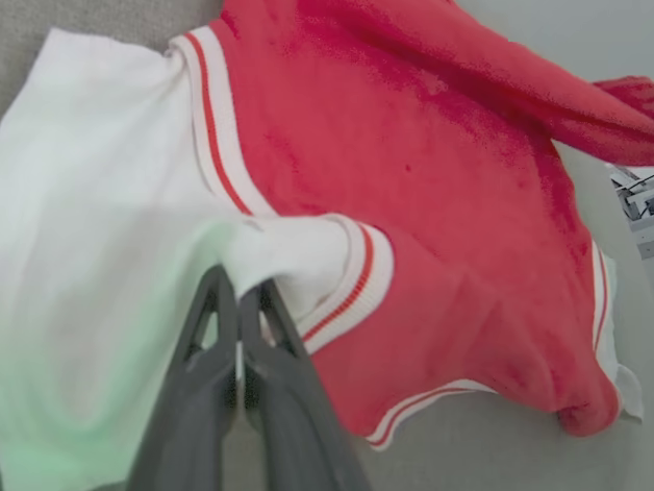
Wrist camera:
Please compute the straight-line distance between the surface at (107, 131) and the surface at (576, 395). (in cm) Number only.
26.3

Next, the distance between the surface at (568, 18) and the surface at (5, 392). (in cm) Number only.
93.8

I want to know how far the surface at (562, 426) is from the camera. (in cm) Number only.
33.3

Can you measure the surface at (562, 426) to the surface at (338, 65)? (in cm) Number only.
24.9

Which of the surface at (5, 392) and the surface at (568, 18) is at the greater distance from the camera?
surface at (568, 18)

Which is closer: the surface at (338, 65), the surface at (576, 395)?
surface at (338, 65)

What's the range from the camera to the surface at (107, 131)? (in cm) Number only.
13.6

